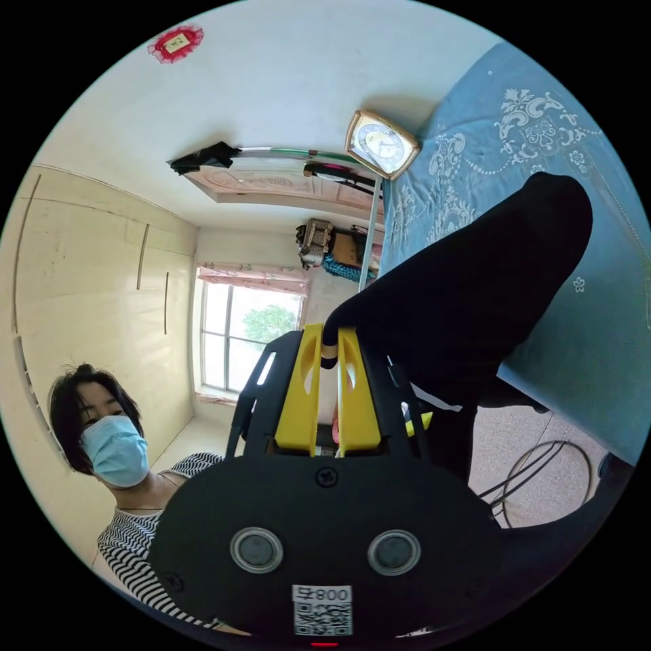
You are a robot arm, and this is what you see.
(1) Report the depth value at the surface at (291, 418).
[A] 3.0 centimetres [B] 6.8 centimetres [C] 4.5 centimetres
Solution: [B] 6.8 centimetres
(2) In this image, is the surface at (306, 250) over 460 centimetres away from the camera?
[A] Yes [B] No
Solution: [B] No
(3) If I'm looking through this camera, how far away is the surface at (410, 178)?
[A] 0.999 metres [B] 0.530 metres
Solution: [A] 0.999 metres
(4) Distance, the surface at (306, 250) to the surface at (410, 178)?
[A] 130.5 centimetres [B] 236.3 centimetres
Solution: [B] 236.3 centimetres
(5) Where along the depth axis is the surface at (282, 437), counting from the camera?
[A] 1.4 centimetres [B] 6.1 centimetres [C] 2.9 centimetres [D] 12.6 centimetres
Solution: [B] 6.1 centimetres
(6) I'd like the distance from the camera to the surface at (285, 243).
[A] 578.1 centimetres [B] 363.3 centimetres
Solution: [B] 363.3 centimetres
